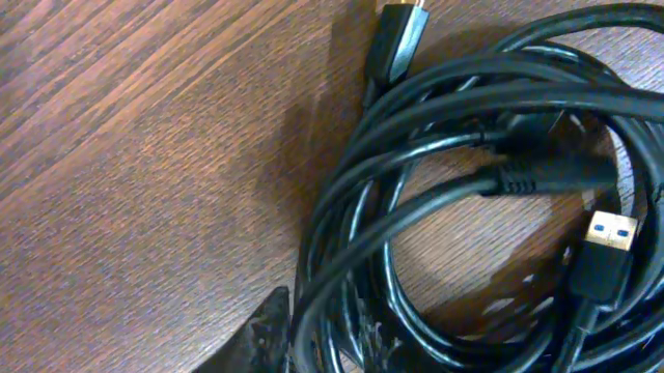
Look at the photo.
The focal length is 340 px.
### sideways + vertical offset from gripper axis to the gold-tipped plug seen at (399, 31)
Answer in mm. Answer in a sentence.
The alignment correction needed for the gold-tipped plug seen at (399, 31) in gripper coordinates is 20 millimetres right and 70 millimetres up.

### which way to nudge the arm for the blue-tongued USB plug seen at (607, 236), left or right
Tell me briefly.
Right, I think.

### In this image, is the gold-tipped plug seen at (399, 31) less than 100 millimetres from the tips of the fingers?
yes

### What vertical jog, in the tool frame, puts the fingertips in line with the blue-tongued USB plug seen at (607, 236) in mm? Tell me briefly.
Estimate: 10 millimetres up.

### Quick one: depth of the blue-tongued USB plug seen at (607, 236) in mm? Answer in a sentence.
The blue-tongued USB plug seen at (607, 236) sits about 108 millimetres away.

